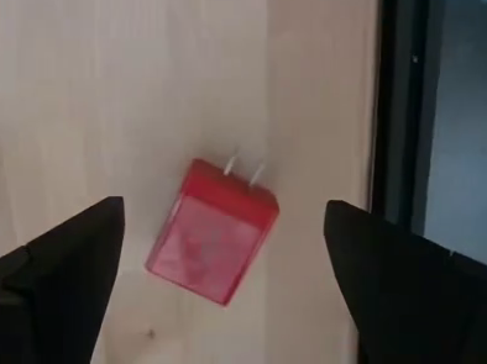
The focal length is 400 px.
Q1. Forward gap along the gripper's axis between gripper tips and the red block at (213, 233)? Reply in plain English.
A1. Approx. 6.4 centimetres.

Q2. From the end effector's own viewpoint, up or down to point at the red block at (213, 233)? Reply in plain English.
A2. That's a move down.

